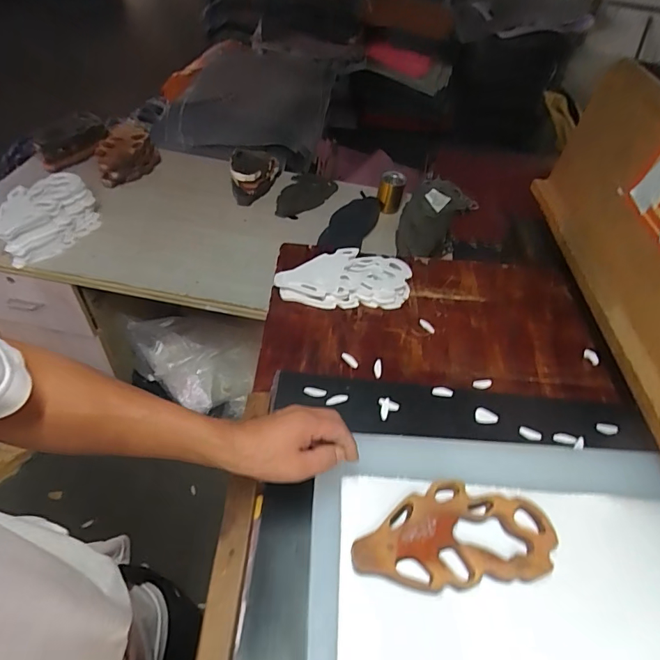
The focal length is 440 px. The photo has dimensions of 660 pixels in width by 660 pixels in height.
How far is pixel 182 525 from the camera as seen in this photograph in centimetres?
136.4

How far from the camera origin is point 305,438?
17.77 inches

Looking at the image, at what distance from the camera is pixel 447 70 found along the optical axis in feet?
7.91

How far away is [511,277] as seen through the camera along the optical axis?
868 mm

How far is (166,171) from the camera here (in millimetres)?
1317

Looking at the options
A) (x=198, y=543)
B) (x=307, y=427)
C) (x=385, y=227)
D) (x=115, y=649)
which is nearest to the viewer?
(x=115, y=649)

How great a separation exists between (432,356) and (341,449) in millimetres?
296

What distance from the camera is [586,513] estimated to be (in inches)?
21.57

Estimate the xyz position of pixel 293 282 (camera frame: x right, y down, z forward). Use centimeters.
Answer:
(-6.5, -8.3, 76.8)

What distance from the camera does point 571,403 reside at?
2.230ft

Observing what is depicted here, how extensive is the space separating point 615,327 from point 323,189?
81.1 cm

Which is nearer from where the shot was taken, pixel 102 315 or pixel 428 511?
pixel 428 511

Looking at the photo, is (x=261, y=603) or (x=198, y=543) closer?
(x=261, y=603)

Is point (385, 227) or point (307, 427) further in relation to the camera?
point (385, 227)

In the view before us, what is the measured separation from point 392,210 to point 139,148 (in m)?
0.72

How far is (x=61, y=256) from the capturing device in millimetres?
986

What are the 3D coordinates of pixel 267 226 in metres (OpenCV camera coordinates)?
(-0.159, -0.267, 1.122)

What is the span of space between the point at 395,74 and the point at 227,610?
8.944ft

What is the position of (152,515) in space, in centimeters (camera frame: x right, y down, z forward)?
(-54.7, 57.2, 135.8)

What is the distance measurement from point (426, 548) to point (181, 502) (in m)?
1.11

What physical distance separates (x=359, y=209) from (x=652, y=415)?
834 millimetres

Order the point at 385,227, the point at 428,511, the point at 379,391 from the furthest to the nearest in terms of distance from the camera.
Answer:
the point at 385,227, the point at 379,391, the point at 428,511

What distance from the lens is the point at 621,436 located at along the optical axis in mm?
645
